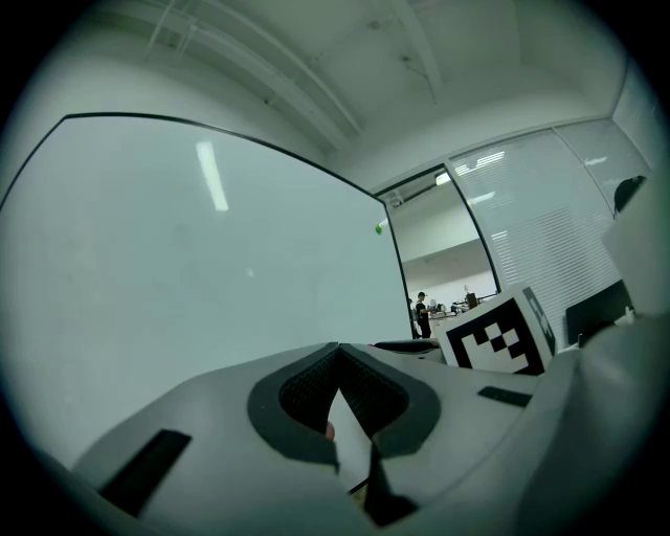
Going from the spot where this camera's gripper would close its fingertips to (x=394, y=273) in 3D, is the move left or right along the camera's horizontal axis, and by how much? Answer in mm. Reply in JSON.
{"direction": "right", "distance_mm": 181}

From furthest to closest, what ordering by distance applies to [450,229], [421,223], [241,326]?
[421,223]
[450,229]
[241,326]

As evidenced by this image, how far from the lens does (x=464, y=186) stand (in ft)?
3.181

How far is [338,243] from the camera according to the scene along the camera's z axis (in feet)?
1.265

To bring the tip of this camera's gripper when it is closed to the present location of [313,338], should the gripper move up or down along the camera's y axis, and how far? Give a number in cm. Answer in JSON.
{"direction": "down", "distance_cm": 7.7}

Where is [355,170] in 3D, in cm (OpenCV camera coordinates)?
(20.9, -109.8, 161.8)

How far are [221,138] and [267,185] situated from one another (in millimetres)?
176

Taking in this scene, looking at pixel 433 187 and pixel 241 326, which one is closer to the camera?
pixel 241 326

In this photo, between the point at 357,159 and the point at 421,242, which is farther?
the point at 421,242

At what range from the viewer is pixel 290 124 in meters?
1.487

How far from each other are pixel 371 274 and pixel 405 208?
11.390 feet

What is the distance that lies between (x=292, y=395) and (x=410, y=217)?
3.718 m

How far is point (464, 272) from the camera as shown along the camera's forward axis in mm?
3004

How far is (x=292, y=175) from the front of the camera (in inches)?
14.11

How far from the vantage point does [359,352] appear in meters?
0.092

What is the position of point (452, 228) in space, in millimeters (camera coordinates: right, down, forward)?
(2282, -756, 2665)

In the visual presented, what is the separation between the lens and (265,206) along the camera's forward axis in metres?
0.290

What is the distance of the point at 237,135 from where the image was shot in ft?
0.932

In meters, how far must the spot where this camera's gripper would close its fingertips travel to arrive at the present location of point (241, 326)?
0.183

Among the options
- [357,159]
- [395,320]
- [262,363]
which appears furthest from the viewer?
[357,159]

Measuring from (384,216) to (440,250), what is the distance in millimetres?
2871

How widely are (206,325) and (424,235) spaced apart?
3530 millimetres

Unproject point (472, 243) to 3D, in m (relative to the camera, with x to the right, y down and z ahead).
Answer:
(2.686, -0.469, 2.548)

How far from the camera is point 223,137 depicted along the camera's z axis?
26.0 centimetres

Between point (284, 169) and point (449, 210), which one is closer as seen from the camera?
point (284, 169)

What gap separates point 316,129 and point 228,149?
2.023 m

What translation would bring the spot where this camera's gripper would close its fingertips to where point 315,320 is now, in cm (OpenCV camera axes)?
(-4.8, 4.8, 17.6)
